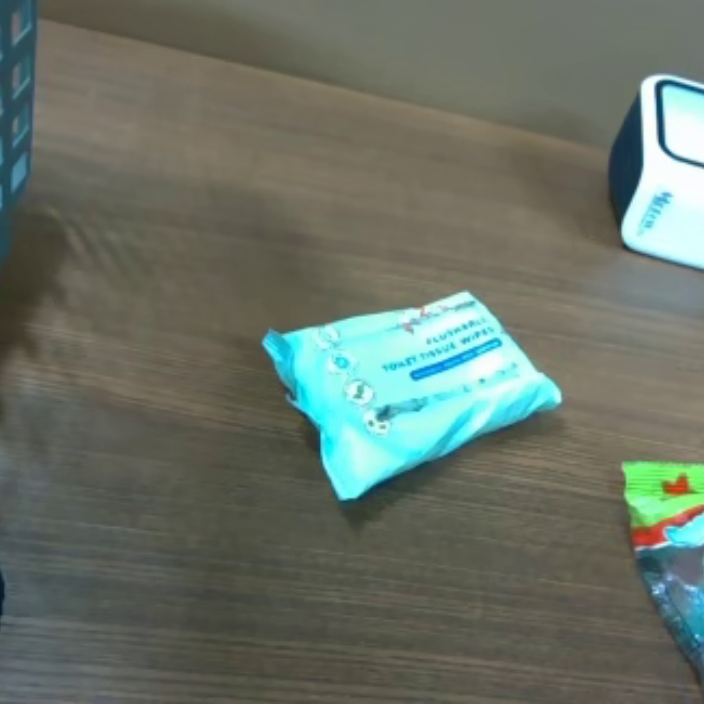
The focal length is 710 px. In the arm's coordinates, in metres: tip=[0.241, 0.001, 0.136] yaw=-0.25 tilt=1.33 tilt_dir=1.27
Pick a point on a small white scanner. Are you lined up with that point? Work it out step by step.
Small white scanner: pixel (689, 185)
Spot straight below the gripper: below the image
Error right in the image ≈ 0.237 m
Error up in the image ≈ 0.355 m
Image right, in the arm's axes = (cos(yaw), sin(yaw)) = (cos(-0.25), sin(-0.25)) = (0.969, -0.247)
Image up, in the arm's axes = (-sin(yaw), cos(yaw)) = (0.247, 0.969)
Move = error right * image right + error up * image up = 0.237 * (0.969, -0.247) + 0.355 * (0.247, 0.969) = (0.317, 0.285) m
New position = tip + move = (0.241, 0.001) + (0.317, 0.285) = (0.558, 0.286) m
Distance to move = sqrt(0.317^2 + 0.285^2) = 0.426 m
Lined up (within 0.02 m)? 0.426 >= 0.02, so no
